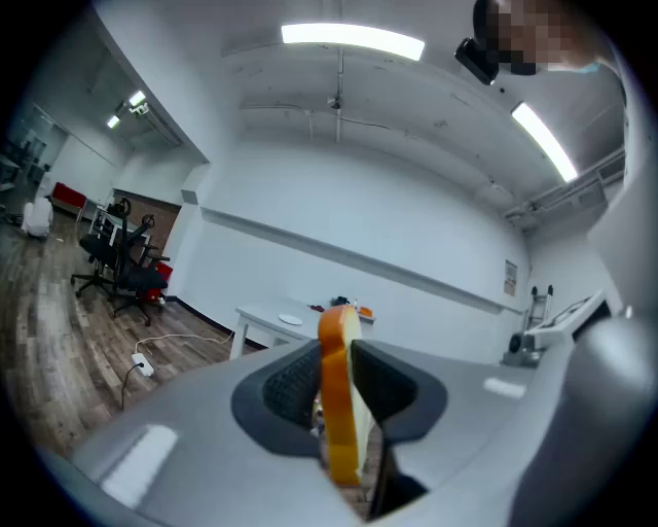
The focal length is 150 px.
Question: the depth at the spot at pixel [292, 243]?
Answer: The spot at pixel [292, 243] sits about 1.77 m away.

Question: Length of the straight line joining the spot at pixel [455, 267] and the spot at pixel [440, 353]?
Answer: That's roughly 1.15 m.

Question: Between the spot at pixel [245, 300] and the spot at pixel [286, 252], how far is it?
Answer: Roughly 0.75 m.

